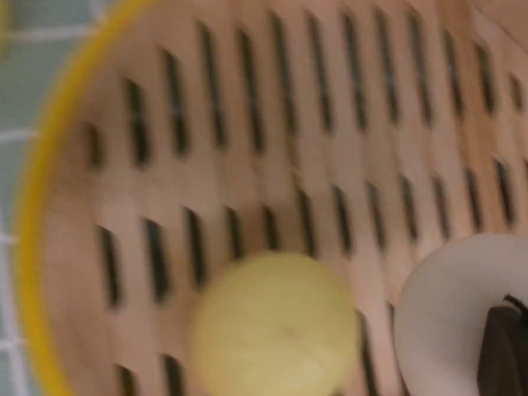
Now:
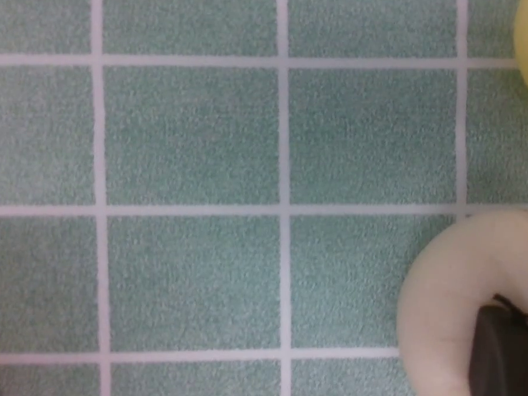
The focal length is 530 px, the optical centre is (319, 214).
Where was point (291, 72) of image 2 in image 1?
out of view
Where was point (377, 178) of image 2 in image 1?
out of view
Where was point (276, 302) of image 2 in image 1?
out of view
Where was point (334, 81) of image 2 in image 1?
out of view
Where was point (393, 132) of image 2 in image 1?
out of view
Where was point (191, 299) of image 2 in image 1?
out of view
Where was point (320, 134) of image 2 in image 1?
out of view
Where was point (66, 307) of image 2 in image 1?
out of view
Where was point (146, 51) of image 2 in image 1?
out of view
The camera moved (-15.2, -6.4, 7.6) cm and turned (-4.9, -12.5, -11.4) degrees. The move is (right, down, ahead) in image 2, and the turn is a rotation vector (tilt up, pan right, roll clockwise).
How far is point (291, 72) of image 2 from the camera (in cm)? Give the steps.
In image 1: out of view, so can't triangulate
Depth by eye ≈ 13.8 cm
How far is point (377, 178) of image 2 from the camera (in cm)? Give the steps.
In image 1: out of view, so can't triangulate
Depth by eye ≈ 13.9 cm
